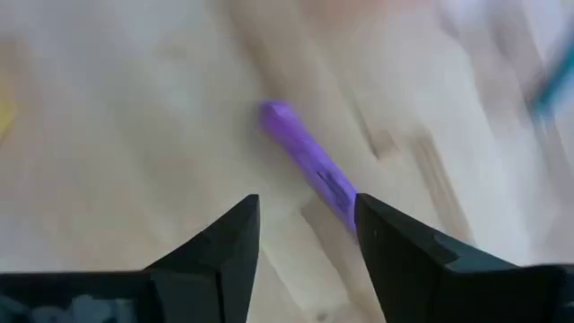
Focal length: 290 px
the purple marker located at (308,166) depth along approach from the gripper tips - 7 centimeters
